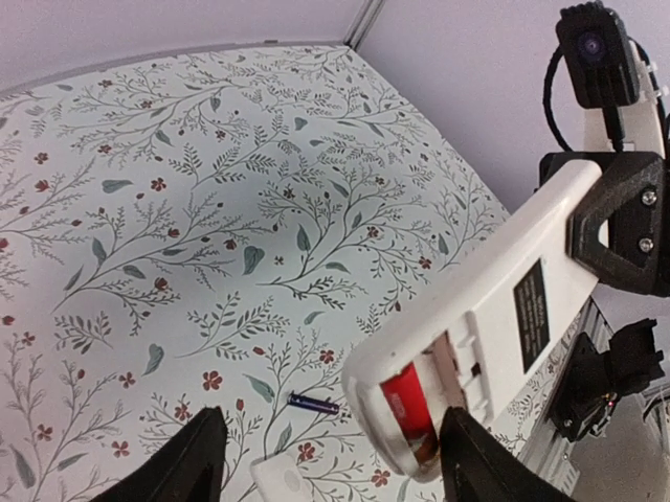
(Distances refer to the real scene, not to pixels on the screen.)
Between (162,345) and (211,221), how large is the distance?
13.1 cm

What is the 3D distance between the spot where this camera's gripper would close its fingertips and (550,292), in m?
0.080

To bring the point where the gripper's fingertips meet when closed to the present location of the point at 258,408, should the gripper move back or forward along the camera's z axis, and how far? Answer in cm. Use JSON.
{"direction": "forward", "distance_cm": 17.1}

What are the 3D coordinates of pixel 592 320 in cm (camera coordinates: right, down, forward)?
(48.2, 13.9, 53.3)

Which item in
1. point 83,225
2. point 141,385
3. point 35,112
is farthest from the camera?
point 35,112

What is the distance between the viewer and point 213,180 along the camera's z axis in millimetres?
361

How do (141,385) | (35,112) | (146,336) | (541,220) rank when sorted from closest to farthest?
1. (541,220)
2. (141,385)
3. (146,336)
4. (35,112)

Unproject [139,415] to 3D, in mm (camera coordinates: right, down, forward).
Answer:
(-145, 128, 222)

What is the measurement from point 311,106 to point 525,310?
472 millimetres

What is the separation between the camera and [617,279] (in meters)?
0.112

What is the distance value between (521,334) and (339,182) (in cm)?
36.1

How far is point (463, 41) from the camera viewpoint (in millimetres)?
569

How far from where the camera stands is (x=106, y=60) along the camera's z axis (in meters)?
0.401

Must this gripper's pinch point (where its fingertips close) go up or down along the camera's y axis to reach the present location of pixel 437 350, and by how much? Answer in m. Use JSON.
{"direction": "up", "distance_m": 0.026}

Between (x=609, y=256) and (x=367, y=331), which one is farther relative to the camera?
(x=367, y=331)

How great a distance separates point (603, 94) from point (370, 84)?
1.762ft

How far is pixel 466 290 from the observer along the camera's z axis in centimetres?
8.2

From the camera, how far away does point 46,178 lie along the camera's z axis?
0.910 feet

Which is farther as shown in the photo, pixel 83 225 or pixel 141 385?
pixel 83 225

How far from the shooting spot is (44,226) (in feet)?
0.841

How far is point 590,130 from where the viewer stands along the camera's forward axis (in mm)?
152

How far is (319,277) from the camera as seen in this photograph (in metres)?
0.354

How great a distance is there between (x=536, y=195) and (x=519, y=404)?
0.373m

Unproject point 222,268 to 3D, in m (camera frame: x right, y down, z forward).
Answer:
(-0.100, 0.020, 0.315)

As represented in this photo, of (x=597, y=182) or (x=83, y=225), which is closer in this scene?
(x=597, y=182)

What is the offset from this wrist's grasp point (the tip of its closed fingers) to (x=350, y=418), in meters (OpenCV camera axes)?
(0.016, 0.099, 0.196)

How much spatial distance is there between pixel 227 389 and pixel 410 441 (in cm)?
21.6
